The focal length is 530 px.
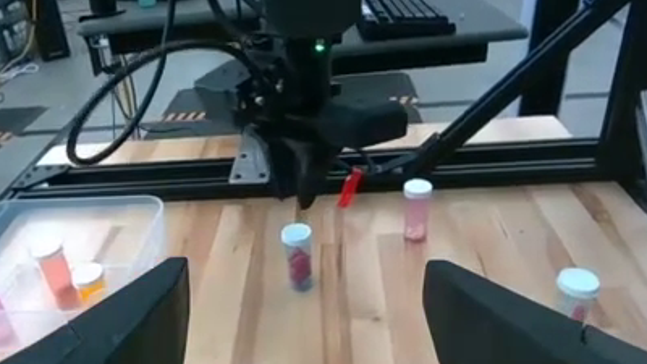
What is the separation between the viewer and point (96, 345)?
6.5 centimetres

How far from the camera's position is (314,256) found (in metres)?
0.53

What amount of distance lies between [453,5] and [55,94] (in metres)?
3.05

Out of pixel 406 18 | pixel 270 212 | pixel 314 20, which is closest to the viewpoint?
pixel 314 20

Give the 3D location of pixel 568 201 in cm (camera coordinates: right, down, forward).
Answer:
(26.0, 2.1, 59.5)

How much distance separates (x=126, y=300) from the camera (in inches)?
3.21

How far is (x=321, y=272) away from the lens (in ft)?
1.67

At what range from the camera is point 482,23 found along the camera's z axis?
95.1 cm

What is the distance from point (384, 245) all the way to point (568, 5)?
1.35m

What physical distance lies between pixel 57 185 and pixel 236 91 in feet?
1.41

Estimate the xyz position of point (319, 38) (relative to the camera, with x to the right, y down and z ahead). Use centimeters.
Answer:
(-0.4, -9.4, 34.5)

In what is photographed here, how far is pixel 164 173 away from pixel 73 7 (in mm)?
4306

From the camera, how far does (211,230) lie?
57.8 centimetres

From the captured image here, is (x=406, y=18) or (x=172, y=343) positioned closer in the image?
(x=172, y=343)

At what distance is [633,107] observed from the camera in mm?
580

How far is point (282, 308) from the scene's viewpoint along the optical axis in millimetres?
470

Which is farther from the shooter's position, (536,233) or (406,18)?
(406,18)

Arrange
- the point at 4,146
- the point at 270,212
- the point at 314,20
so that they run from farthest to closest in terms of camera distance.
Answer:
1. the point at 4,146
2. the point at 270,212
3. the point at 314,20

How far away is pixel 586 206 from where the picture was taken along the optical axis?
0.58 m

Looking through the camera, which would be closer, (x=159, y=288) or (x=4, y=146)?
(x=159, y=288)

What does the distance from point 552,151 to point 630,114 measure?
9.7cm

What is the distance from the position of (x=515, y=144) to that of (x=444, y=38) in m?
0.31

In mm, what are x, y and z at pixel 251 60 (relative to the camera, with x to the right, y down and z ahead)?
(-53, -87, 375)
